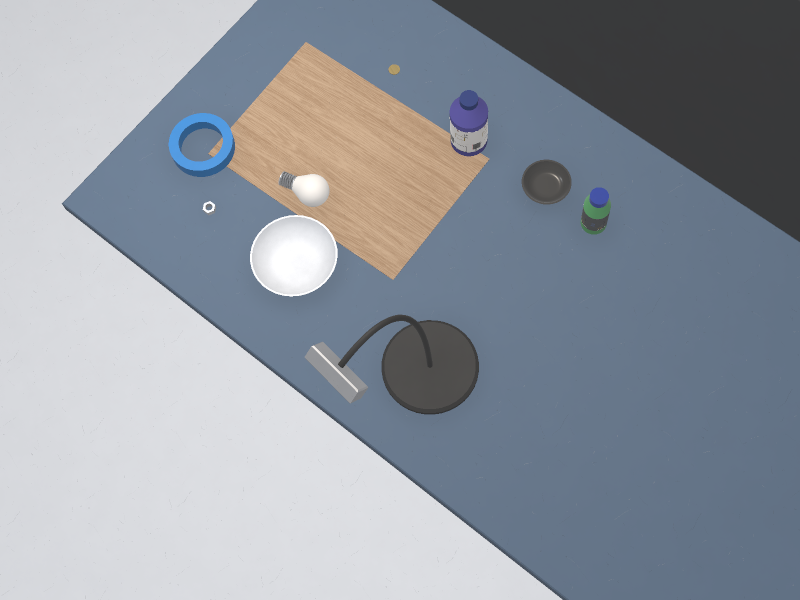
Query: Camera distance of the bottle at (596, 211)?
Result: 2.06 m
Query: Width of the bowl at (546, 182) please.
Result: 0.08 m
Query: Does the roll of tape at (193, 126) fit in 0.04 m of space side to side? Answer yes or no.
Result: no
